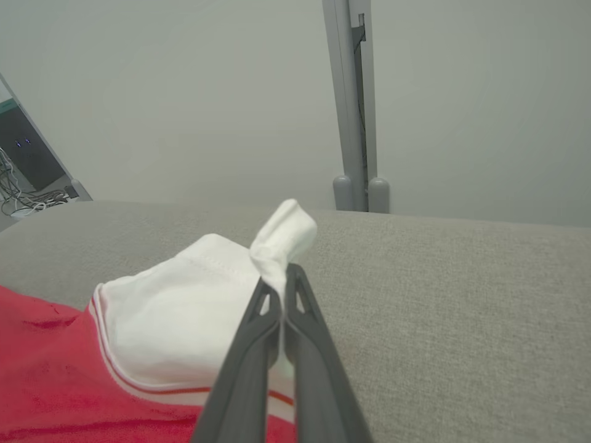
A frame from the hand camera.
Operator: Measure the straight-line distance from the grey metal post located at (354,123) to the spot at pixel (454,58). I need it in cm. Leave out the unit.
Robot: 17.5
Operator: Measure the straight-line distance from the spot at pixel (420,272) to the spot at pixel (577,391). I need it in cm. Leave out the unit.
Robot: 10.4
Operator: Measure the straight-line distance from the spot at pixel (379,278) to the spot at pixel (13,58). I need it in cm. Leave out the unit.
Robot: 109.3
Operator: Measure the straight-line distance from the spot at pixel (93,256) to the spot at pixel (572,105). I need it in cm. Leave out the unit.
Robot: 62.9
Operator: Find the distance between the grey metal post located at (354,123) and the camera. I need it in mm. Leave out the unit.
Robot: 566
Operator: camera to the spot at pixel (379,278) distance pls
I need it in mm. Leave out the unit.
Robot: 223
